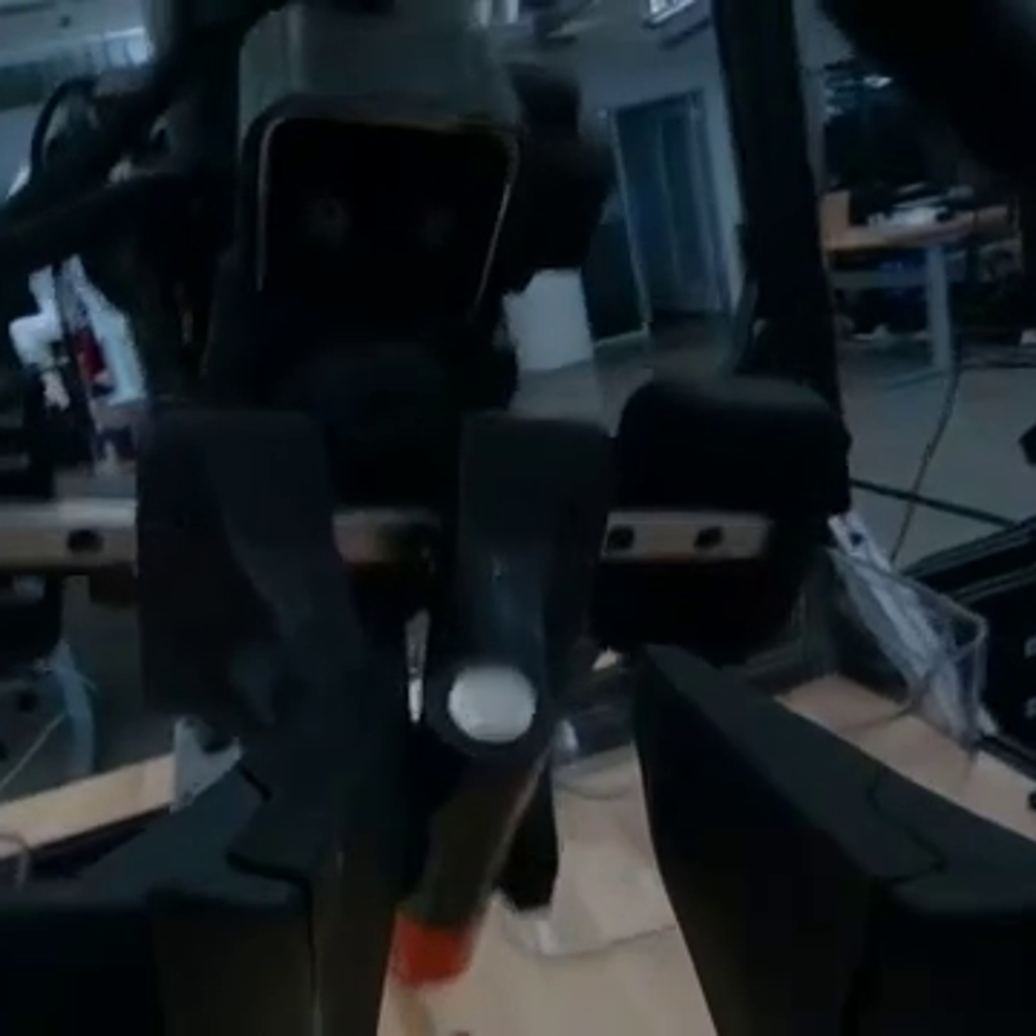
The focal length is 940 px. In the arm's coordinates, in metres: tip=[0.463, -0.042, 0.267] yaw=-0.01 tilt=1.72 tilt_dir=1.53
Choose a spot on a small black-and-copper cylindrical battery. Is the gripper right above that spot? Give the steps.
Small black-and-copper cylindrical battery: pixel (484, 732)
Where the gripper would land: (528, 749)
Error right in the picture ~ -0.005 m
Error up in the picture ~ 0.003 m
Picture right, in the arm's axes = (cos(yaw), sin(yaw)) = (cos(-0.01), sin(-0.01)) = (1.000, -0.010)
Picture up, in the arm's axes = (-sin(yaw), cos(yaw)) = (0.010, 1.000)
Move = error right * picture right + error up * picture up = -0.005 * (1.000, -0.010) + 0.003 * (0.010, 1.000) = (-0.005, 0.003) m
Goal = tip + move = (0.463, -0.042) + (-0.005, 0.003) = (0.458, -0.039) m
Distance to move = sqrt((-0.005)**2 + 0.003**2) = 0.006 m
Lined up (within 0.02 m)? 0.006 < 0.02, so yes
